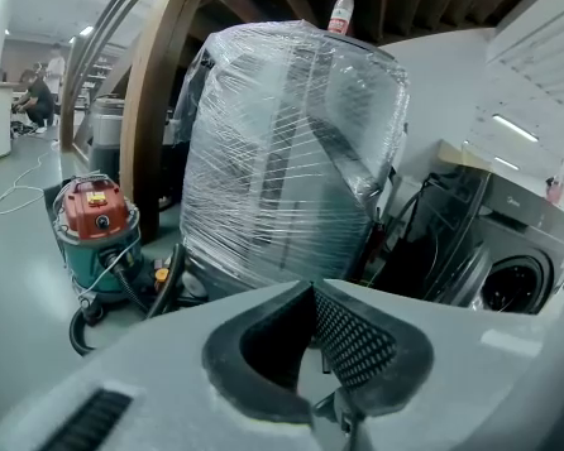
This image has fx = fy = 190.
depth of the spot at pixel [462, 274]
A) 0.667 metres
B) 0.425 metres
B)
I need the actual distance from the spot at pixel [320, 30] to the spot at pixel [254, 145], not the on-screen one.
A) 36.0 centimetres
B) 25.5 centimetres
A)
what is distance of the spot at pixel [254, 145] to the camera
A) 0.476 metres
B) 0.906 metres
A)
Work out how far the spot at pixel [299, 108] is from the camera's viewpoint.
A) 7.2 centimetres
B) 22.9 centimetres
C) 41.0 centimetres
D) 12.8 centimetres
C)
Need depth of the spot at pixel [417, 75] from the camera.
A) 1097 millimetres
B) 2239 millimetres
A)
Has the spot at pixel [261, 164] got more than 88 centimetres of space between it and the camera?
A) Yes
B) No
B)
